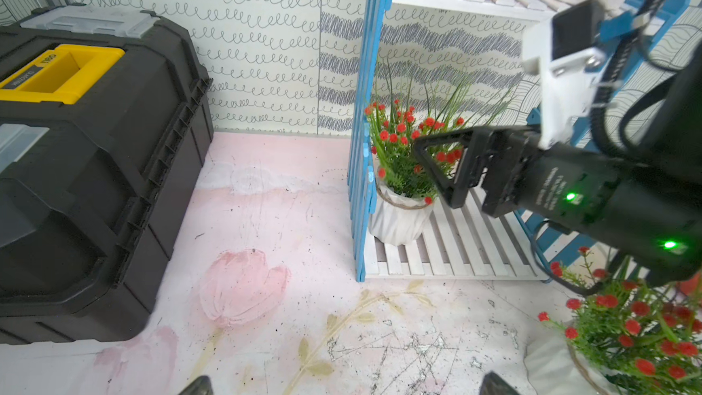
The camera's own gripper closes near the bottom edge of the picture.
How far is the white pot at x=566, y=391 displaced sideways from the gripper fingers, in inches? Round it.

9 right

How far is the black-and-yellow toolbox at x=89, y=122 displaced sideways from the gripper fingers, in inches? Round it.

9 left

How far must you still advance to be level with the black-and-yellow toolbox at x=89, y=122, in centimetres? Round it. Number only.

19

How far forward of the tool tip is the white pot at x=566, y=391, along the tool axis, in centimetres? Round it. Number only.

12

